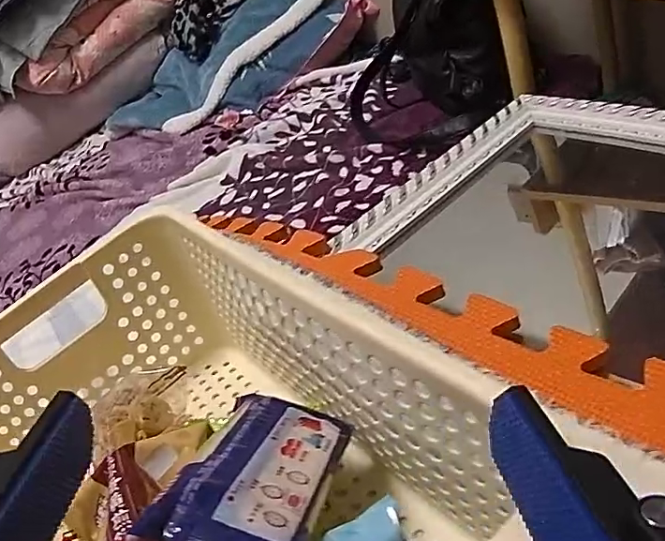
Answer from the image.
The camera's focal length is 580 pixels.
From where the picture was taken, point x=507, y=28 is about 55.5 cm away.
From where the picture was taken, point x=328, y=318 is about 20.5 cm away.
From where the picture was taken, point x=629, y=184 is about 38.9 cm away.
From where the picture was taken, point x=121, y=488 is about 19.2 cm away.
